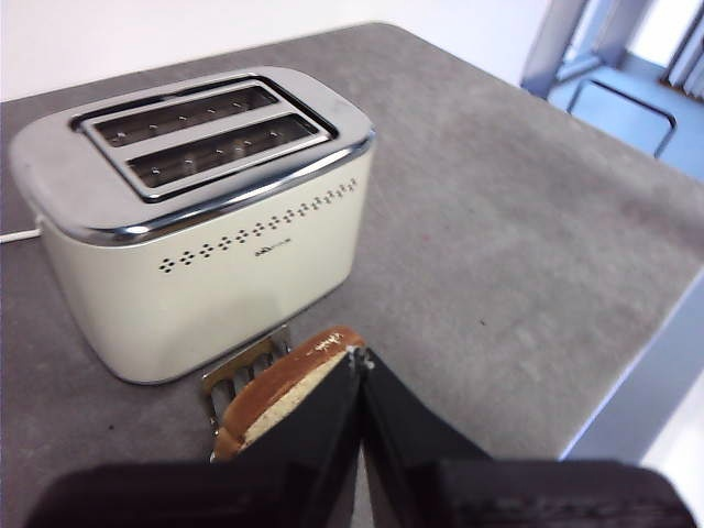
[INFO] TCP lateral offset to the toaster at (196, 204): 10.1 cm to the left
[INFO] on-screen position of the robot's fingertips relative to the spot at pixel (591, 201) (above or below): below
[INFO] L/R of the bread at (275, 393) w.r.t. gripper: left
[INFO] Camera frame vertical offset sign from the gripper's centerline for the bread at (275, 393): down
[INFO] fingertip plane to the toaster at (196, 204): 18.8 cm
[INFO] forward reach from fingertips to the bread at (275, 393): 11.5 cm
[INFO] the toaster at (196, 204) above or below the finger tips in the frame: above
